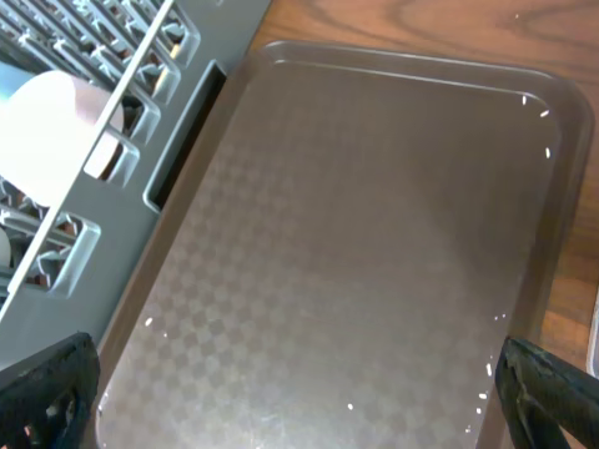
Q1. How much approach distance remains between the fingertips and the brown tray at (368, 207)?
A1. approx. 8.8 inches

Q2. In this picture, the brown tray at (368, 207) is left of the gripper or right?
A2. right

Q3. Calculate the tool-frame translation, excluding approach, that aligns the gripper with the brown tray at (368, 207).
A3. right: 2.3 inches, then down: 2.0 inches

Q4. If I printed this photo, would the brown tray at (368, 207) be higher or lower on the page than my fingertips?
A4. higher

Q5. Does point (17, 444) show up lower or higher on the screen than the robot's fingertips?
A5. lower

